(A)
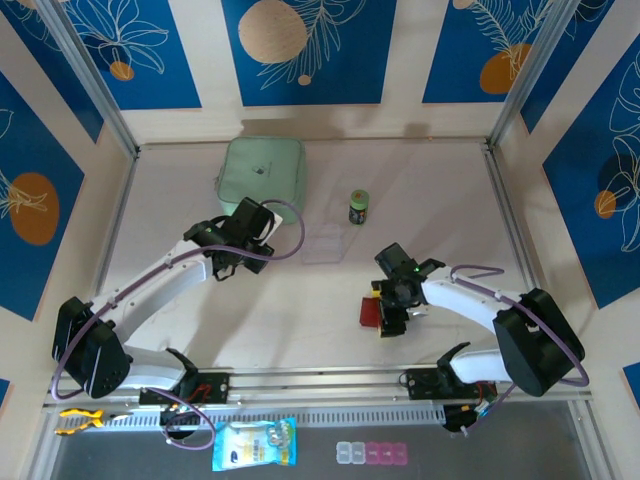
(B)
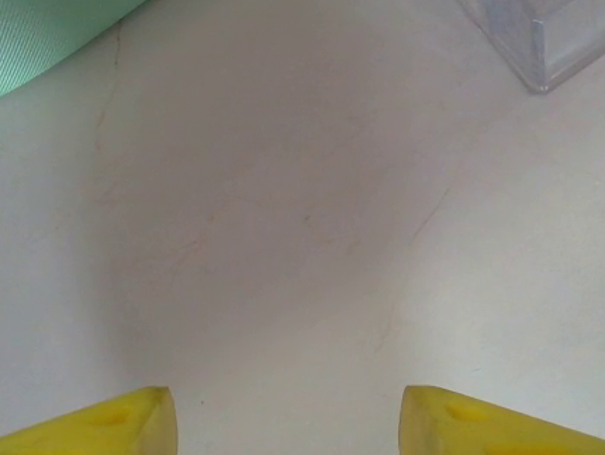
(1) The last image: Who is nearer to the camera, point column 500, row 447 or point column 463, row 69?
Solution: point column 500, row 447
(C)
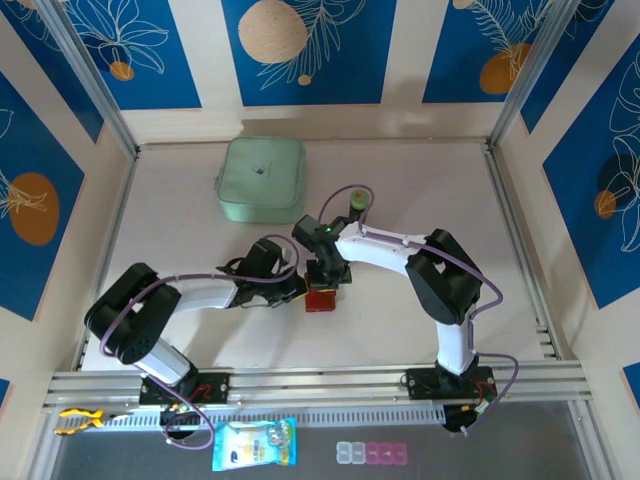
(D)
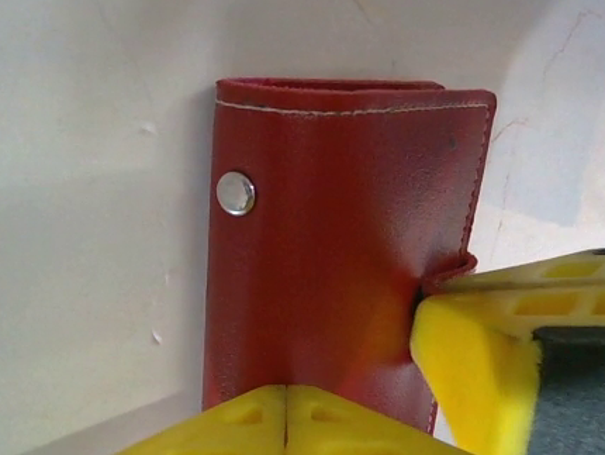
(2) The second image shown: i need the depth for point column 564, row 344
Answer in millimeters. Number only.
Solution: 217
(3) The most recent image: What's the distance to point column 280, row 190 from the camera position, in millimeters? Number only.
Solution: 81
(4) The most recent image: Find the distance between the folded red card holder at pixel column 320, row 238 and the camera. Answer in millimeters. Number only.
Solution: 87
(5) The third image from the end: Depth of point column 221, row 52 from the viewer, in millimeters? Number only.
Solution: 241
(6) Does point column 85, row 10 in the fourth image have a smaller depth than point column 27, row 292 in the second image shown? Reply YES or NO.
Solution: YES
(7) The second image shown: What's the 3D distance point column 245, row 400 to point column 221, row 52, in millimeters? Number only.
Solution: 153
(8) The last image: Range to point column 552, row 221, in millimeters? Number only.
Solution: 224
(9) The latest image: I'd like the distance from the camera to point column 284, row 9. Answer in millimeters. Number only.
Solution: 94
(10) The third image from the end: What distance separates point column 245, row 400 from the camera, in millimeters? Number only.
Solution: 242
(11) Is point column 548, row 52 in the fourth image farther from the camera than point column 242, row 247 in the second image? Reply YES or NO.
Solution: NO
